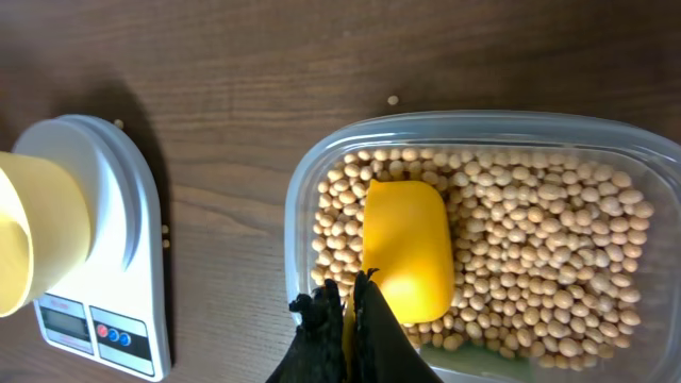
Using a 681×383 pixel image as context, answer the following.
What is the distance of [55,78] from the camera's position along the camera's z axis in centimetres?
31.1

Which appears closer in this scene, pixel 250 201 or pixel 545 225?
pixel 545 225

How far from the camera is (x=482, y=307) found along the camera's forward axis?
16.4 cm

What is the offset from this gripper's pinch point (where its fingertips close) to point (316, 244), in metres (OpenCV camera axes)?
(-0.010, -0.008, 0.075)

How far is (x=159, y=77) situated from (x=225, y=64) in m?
0.06

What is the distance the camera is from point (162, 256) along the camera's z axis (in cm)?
27.9

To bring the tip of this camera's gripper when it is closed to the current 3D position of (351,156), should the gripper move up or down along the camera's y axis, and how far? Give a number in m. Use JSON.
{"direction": "up", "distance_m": 0.050}

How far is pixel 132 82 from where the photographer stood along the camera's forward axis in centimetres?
28.0

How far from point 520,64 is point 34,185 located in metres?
0.31

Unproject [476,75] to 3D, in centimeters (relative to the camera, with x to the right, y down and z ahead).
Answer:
(7.8, -6.4, 19.3)

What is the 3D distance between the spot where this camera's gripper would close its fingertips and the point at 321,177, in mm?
80

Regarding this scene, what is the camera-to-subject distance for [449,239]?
15.4 centimetres

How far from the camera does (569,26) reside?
175mm

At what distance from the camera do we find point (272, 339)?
0.859ft

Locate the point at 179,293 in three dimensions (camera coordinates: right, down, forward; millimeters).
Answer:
(-133, 87, 289)

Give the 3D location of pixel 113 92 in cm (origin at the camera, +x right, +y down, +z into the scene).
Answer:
(-18.8, -8.2, 28.8)

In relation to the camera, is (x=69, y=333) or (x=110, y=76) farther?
(x=69, y=333)

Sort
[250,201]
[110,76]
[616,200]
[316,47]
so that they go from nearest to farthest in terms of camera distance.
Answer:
[616,200], [316,47], [250,201], [110,76]

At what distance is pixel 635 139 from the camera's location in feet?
0.38

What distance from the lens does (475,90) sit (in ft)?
0.64

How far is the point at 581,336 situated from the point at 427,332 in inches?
2.58

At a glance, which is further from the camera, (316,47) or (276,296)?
(276,296)

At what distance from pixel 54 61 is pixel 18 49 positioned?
51 mm

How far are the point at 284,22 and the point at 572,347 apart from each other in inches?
9.38

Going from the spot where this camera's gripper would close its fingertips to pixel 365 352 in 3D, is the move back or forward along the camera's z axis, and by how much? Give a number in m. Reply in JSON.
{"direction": "back", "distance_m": 0.030}

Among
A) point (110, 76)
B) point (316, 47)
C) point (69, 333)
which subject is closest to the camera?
point (316, 47)

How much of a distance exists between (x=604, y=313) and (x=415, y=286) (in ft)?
0.27
